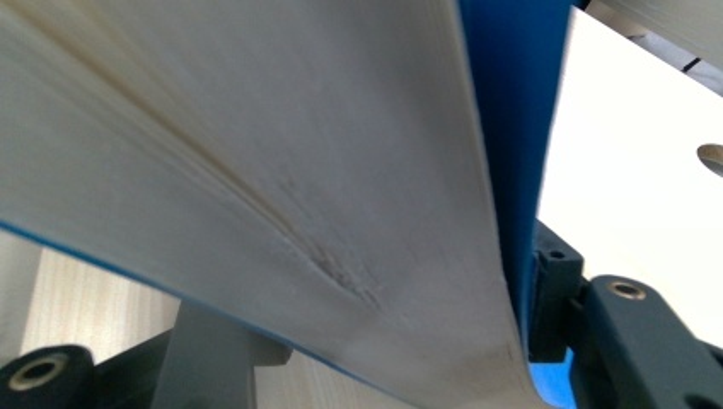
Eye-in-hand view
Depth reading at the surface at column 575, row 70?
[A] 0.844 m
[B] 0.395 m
B
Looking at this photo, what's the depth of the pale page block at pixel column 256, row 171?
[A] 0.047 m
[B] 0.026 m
A
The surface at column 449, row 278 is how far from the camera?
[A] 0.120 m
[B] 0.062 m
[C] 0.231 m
B
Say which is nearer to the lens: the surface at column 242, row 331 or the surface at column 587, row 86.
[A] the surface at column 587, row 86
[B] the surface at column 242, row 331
B
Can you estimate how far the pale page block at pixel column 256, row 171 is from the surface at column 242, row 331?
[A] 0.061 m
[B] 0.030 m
B
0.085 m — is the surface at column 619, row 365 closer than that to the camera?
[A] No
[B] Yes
B
